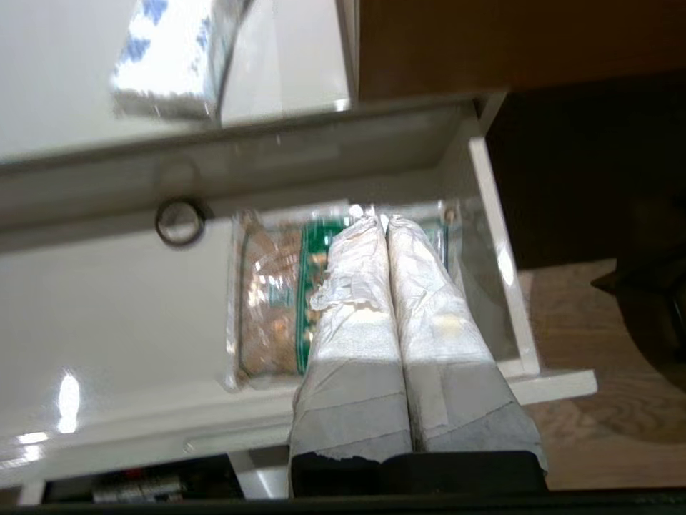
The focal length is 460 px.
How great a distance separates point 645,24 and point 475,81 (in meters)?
0.134

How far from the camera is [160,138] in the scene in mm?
439

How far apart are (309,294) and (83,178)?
28.2cm

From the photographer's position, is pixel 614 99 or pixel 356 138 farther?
pixel 614 99

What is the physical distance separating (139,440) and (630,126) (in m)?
1.189

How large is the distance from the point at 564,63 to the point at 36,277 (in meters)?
0.667

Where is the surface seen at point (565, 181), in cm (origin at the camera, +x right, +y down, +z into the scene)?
(50.7, -17.4, 104.2)

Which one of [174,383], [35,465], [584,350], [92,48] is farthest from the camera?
[584,350]

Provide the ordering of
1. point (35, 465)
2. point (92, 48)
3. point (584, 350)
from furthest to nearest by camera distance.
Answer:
point (584, 350), point (92, 48), point (35, 465)

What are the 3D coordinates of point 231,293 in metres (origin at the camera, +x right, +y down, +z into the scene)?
(-0.139, 0.045, 0.575)

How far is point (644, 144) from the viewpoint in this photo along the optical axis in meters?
1.064

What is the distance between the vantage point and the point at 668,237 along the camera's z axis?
1011mm

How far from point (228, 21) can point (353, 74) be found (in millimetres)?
127

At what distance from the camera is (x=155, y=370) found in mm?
576

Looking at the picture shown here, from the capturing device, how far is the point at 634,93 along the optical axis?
43.39 inches

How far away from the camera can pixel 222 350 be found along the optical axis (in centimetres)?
58.2

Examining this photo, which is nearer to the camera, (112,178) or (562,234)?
(112,178)

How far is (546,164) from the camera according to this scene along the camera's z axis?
1052 mm

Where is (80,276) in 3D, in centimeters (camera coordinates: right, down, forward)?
(-34.8, 2.5, 60.7)

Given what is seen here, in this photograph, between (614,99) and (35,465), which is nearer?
(35,465)

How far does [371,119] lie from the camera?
18.27 inches

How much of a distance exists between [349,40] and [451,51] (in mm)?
102

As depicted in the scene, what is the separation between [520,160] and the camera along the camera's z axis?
1053 millimetres
